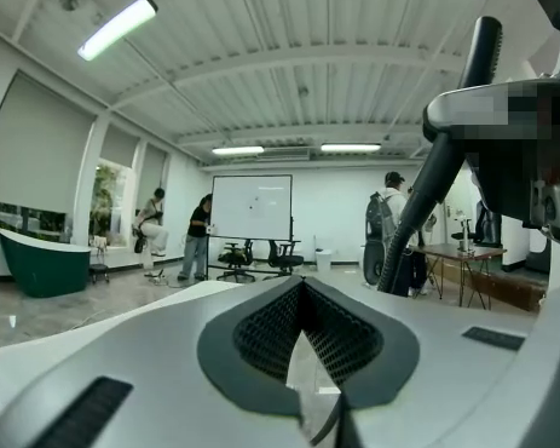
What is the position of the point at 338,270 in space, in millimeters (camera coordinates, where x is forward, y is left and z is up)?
(3818, -1221, -1027)

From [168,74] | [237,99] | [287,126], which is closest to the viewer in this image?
[168,74]

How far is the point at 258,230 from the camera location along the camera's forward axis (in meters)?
2.440

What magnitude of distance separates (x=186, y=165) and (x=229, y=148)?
5.014ft

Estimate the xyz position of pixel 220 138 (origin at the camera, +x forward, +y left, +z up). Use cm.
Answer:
(329.6, 121.3, 165.1)

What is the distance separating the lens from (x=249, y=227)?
2.461 m

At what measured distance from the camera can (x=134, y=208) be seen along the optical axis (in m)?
3.064

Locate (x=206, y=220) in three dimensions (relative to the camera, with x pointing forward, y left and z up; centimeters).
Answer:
(300.2, 123.4, 2.7)

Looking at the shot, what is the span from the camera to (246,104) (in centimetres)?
244.3

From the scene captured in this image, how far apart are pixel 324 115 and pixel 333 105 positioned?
303 mm

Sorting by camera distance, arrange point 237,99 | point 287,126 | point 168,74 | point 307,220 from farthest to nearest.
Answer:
1. point 307,220
2. point 287,126
3. point 237,99
4. point 168,74

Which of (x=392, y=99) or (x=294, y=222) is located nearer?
(x=392, y=99)

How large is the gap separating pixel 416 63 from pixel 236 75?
211.0 cm

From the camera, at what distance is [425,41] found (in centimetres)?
90.9

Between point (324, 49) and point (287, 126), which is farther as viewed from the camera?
point (287, 126)

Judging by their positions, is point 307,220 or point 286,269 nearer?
point 286,269

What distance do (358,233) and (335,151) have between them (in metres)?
2.052

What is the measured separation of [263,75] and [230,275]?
3117 mm

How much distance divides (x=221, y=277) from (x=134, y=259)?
1.760 metres

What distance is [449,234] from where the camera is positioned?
366.5 centimetres

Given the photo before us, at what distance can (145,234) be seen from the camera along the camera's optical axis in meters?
2.708

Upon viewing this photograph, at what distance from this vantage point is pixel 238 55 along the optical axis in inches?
57.39

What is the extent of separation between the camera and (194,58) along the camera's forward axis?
4.851 ft
